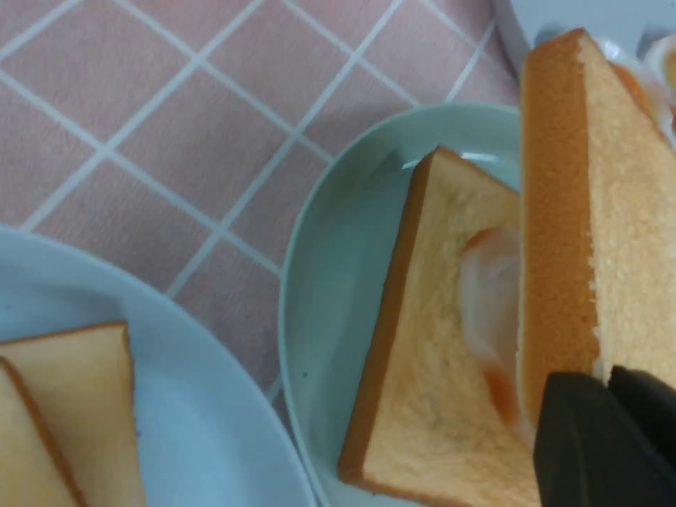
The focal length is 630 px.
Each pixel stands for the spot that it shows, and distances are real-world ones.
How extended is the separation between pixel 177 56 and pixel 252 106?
1.15 inches

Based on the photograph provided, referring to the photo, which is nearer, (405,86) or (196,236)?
(196,236)

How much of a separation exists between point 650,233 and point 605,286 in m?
0.04

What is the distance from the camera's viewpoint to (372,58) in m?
0.25

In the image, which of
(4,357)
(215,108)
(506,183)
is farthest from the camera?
(506,183)

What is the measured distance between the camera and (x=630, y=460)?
0.290 ft

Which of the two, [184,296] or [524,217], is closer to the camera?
[524,217]

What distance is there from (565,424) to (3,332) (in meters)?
0.13

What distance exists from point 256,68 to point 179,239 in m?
0.07

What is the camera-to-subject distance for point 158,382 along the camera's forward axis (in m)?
0.16

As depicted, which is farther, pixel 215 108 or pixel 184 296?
pixel 215 108

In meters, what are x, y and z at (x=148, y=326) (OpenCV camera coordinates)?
(-0.047, 0.018, 0.160)

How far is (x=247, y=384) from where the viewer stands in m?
0.16

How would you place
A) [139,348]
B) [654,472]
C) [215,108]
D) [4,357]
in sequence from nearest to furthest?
[654,472], [4,357], [139,348], [215,108]

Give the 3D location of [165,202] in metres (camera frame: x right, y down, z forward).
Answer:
(-0.052, -0.015, 0.192)

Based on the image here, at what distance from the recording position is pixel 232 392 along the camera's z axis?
16.0 centimetres

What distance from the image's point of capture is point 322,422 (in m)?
0.18

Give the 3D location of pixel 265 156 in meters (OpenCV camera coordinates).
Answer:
(-0.024, -0.032, 0.213)

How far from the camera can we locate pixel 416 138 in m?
0.23

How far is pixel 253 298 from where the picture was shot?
191 millimetres

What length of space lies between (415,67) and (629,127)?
0.12 metres

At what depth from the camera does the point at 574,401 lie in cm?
10.2

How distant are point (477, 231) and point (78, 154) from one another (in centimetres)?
12.5
